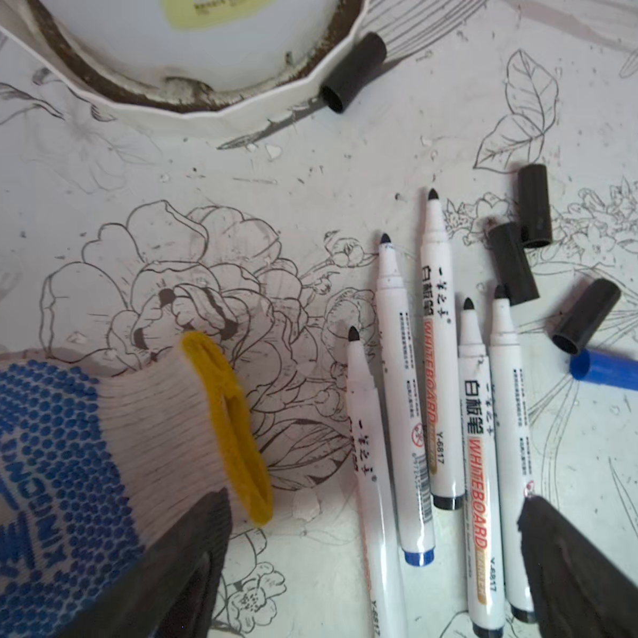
Q: Turning the photo upside down by flipping it top to bottom, on which side would the blue cap at (612, 371) appear, left or right?
A: Right
Q: Suppose a pointer is wrongly resting on the blue-dotted glove at (21, 469) instead of the blue cap at (612, 371). To fix it, should it slide left or right in the picture?
A: Right
Q: After turning the picture upside down, would the blue-dotted glove at (21, 469) end up nearer the top edge than the blue cap at (612, 371)?
A: Yes
